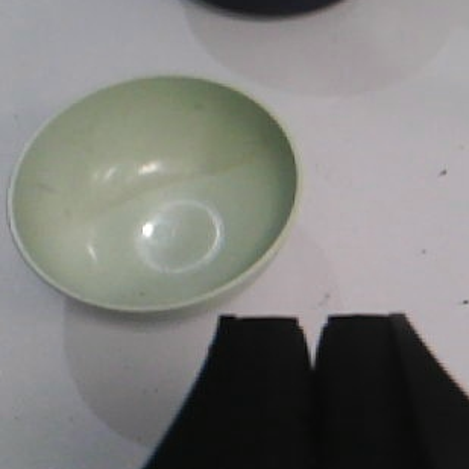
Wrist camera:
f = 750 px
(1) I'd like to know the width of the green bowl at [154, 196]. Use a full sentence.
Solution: The green bowl at [154, 196] is roughly 13.5 cm across.
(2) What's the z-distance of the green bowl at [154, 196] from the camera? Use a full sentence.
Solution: The range from the camera to the green bowl at [154, 196] is 41.6 cm.
